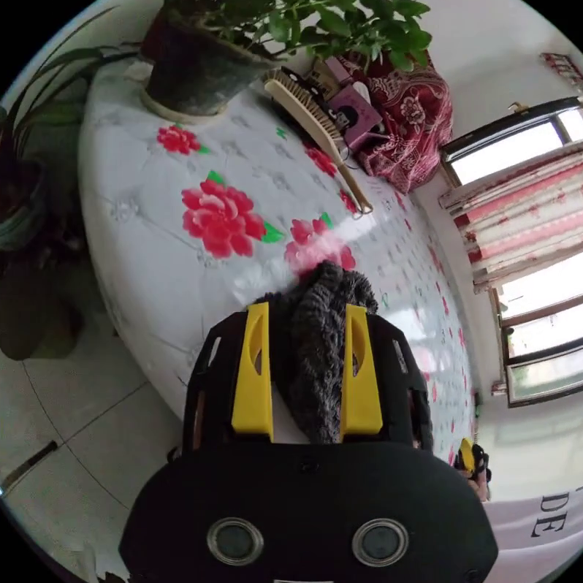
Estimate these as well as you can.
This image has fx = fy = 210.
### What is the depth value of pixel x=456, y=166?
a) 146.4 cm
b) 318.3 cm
a

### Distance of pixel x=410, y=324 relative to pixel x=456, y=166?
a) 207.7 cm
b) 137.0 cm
a

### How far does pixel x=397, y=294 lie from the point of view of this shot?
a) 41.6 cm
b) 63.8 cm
b

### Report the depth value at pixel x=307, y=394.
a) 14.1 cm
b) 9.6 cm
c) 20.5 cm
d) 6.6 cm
c

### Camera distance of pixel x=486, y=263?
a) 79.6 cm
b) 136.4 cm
b

